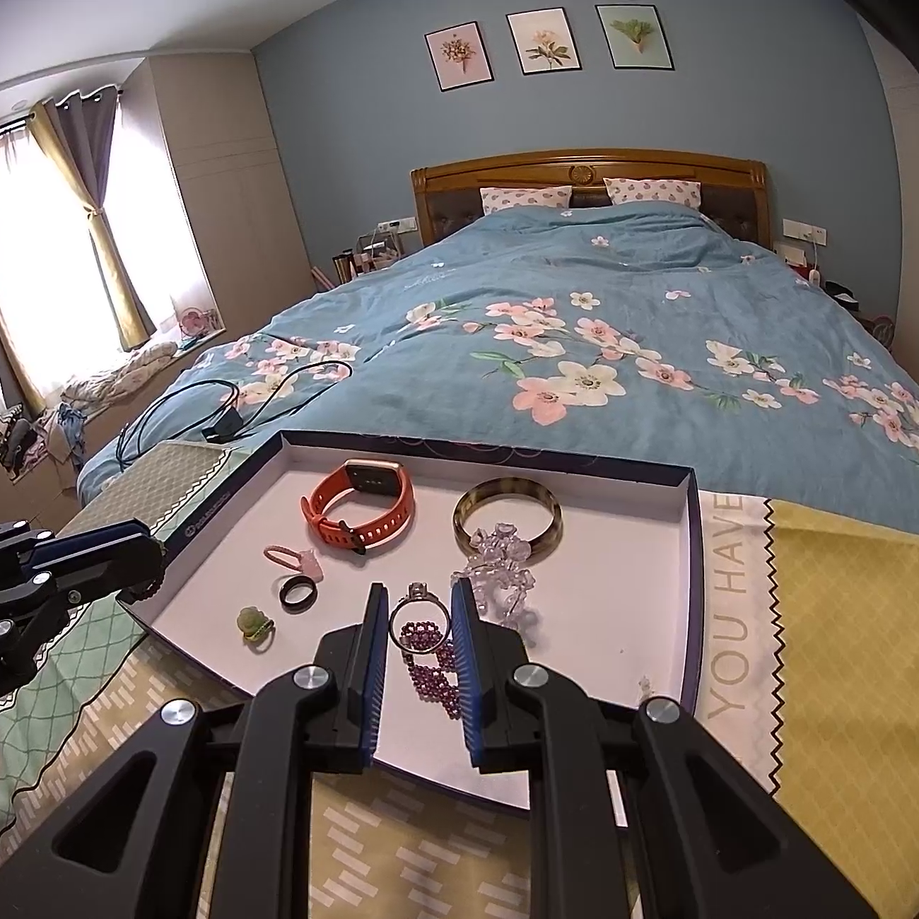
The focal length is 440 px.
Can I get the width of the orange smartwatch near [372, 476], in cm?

Approximately 6.7 cm

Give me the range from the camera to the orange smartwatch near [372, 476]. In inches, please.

Approximately 11.1 in

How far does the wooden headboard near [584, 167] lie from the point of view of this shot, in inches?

Approximately 58.5 in

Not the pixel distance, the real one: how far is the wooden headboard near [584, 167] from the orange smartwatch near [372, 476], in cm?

Approximately 207.6 cm

